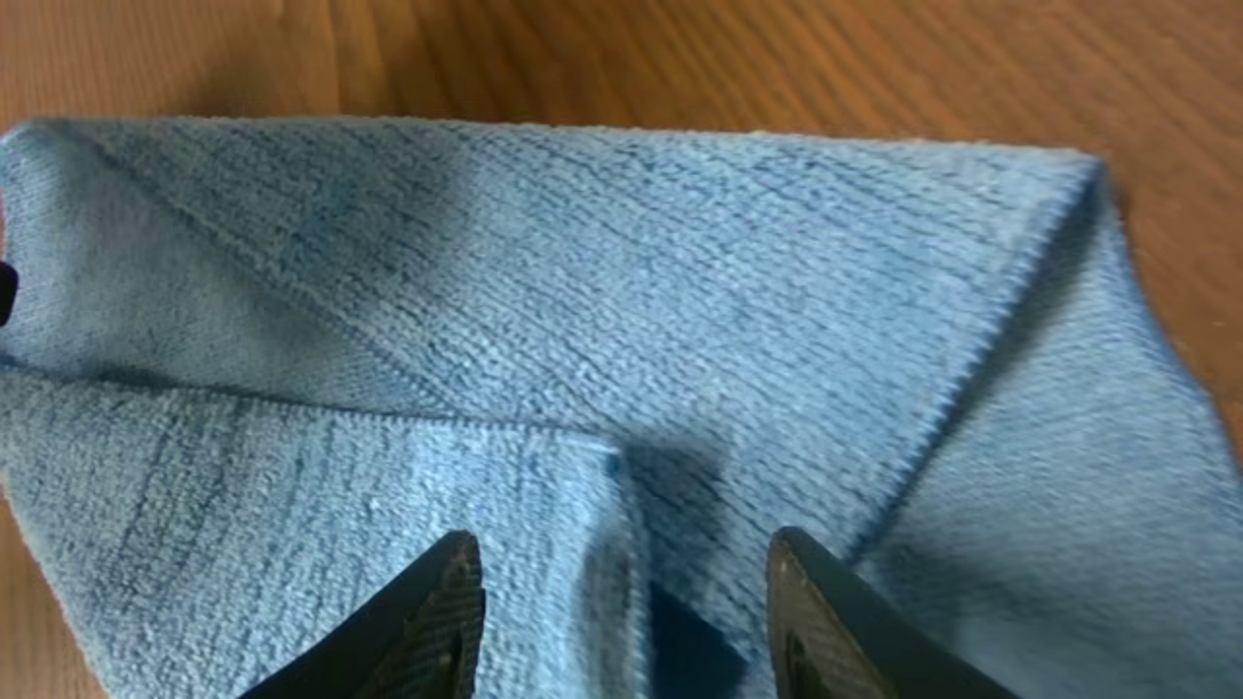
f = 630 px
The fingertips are 3.7 cm off the work surface.
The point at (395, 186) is 1.8 cm above the work surface.
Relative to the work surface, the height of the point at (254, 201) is 1.7 cm.
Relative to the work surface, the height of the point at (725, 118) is 0.0 cm.
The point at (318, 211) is 1.7 cm above the work surface.
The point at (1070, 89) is 0.0 cm above the work surface.
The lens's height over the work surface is 13.5 cm.
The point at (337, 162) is 1.9 cm above the work surface.
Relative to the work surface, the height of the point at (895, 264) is 1.9 cm.
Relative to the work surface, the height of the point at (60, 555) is 1.8 cm.
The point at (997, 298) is 2.1 cm above the work surface.
